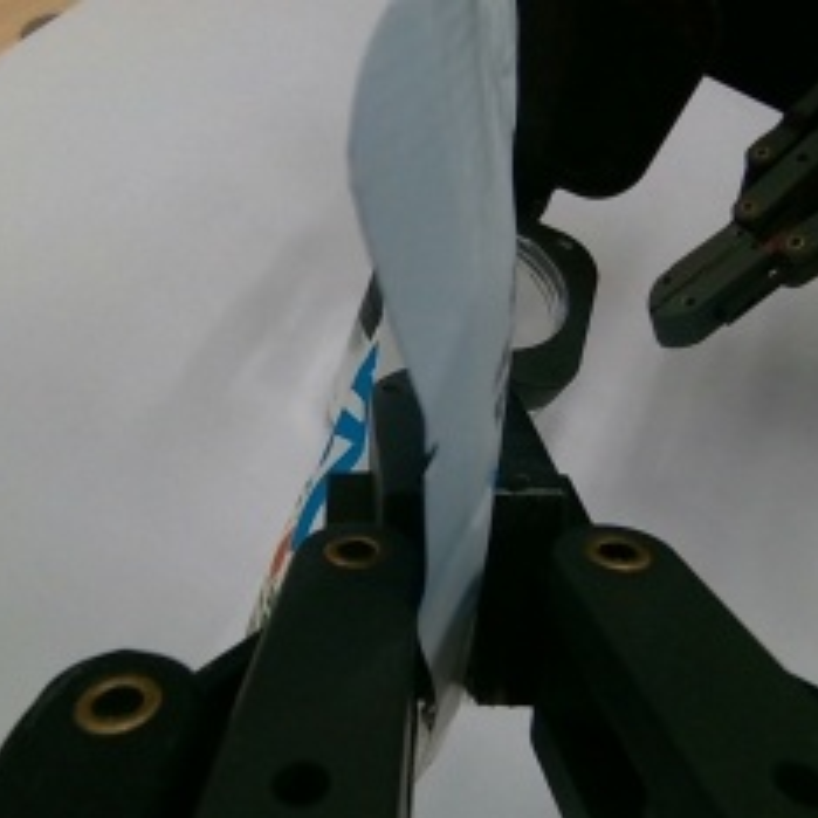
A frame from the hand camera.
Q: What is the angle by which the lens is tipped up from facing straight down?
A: about 35 degrees
